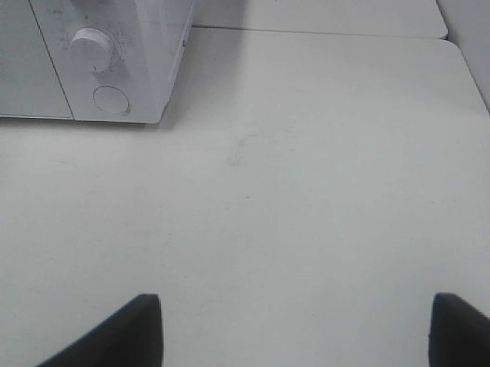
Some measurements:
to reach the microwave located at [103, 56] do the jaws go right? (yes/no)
No.

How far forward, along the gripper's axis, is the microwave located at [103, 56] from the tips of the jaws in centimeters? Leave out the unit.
35.7

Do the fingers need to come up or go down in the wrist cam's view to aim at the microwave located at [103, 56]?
up

